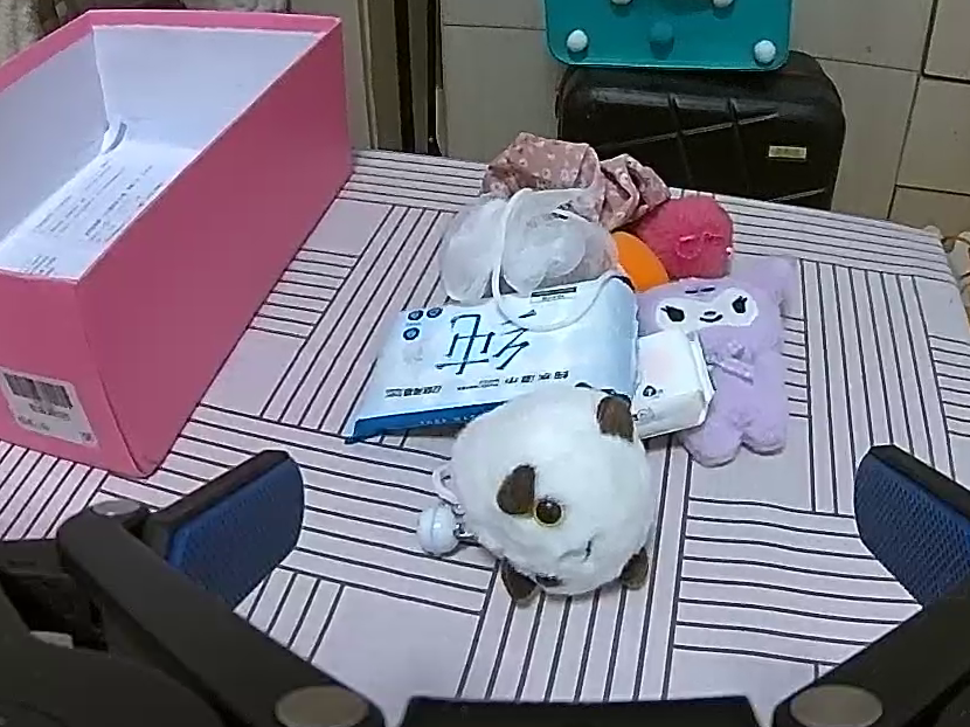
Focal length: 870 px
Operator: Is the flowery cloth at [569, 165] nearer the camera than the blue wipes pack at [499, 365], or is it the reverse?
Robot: The closer one is the blue wipes pack.
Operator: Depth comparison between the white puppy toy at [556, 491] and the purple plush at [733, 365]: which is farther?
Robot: The purple plush.
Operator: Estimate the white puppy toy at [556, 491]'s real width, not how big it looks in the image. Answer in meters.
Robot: Around 0.08 m across.
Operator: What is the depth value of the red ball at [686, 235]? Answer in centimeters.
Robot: Maybe 46 cm.
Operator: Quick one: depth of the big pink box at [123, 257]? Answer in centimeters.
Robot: Around 30 cm.
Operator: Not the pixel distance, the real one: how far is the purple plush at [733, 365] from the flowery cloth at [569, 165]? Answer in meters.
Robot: About 0.14 m, straight-line.
